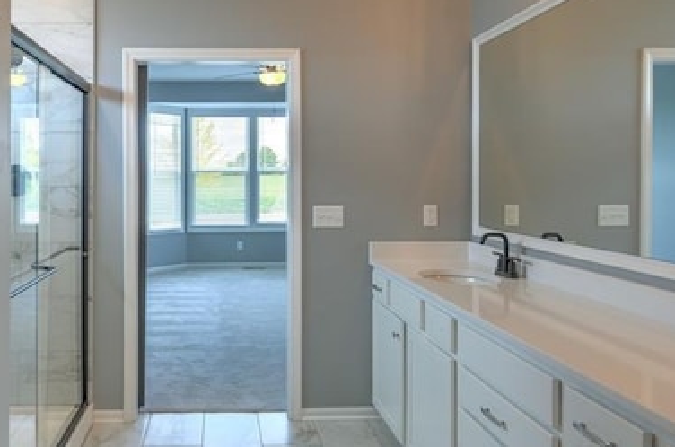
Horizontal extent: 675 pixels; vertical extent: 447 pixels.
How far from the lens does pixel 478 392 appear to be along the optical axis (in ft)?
6.87

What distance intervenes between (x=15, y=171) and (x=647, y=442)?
7.56ft

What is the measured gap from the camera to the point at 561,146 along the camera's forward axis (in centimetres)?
275

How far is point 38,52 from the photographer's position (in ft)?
7.97

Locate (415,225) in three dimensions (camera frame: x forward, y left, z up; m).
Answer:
(3.63, -0.43, -0.01)

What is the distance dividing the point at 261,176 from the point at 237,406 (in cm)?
696

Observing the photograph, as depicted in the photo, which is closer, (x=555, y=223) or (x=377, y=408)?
(x=555, y=223)

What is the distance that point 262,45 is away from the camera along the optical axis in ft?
11.5

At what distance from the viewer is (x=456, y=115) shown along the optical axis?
3.64 meters

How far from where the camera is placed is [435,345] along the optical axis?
2513mm

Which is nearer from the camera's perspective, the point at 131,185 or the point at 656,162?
the point at 656,162

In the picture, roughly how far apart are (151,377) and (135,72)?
82.7 inches

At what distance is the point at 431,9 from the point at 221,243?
24.1ft

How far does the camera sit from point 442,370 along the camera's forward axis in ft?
7.97

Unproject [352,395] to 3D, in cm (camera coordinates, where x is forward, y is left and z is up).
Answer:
(359, -8, -100)

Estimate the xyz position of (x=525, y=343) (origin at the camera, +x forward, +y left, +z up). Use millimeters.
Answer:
(1758, -506, -331)

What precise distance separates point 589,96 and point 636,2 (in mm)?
381

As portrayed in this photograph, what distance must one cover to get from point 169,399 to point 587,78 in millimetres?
2894

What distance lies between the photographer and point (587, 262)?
2484 millimetres

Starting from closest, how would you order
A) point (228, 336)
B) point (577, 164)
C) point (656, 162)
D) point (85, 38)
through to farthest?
point (656, 162), point (577, 164), point (85, 38), point (228, 336)

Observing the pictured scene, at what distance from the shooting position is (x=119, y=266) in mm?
3401

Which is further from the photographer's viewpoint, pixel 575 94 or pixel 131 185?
pixel 131 185

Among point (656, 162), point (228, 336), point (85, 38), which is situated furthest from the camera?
point (228, 336)
